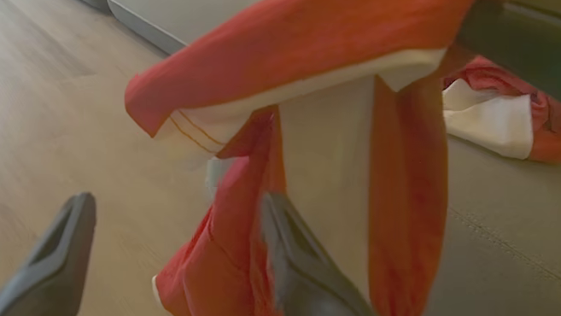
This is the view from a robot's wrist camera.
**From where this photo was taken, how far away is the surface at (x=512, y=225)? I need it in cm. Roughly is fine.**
47 cm

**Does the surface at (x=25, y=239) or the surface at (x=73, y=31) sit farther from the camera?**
The surface at (x=73, y=31)

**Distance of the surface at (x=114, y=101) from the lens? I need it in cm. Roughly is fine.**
115 cm

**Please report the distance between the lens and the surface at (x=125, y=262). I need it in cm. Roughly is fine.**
71 cm

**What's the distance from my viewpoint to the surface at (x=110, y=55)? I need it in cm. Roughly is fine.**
138 cm

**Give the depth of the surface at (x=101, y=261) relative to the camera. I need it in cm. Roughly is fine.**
70 cm

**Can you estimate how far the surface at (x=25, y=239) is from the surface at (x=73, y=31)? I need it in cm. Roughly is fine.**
107 cm

